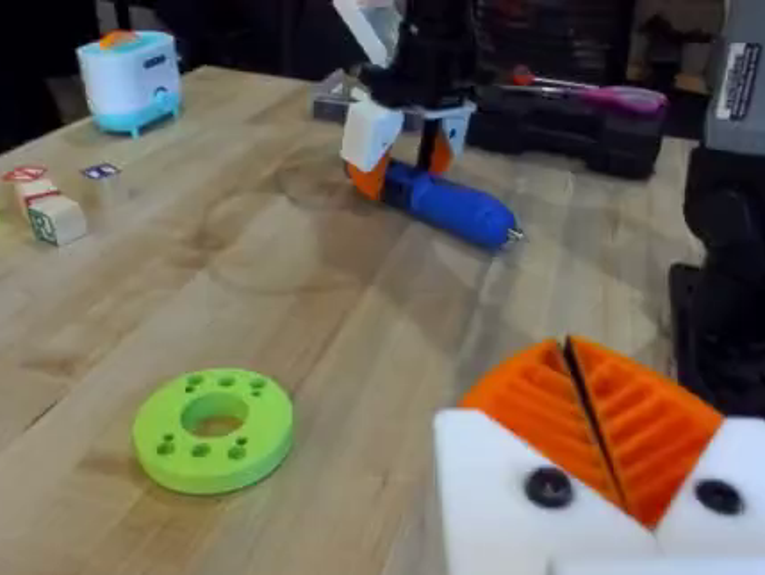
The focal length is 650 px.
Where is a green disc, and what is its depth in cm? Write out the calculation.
Location: (197, 463)
Opposite edges: (134, 432), (291, 432)
Span in the image = 291 − 134 = 157 px
Actual span ≈ 8.6 cm
Distance from the camera = focal length × actual span ÷ span in the image = 650 × 8.6 ÷ 157 = 35.6 cm
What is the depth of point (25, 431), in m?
0.381
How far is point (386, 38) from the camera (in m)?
0.590
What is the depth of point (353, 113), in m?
0.588
